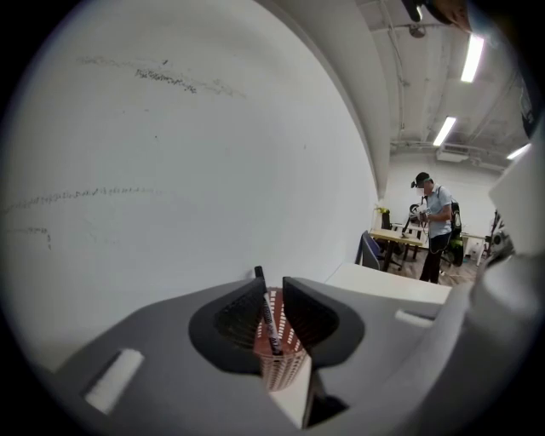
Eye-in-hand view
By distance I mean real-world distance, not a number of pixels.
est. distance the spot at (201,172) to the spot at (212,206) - 3 centimeters
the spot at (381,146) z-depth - 72 centimeters
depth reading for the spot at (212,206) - 10 centimeters
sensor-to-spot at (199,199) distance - 9 centimeters
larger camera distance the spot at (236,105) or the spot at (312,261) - The spot at (312,261)
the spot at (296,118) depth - 16 centimeters
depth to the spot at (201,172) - 9 centimeters
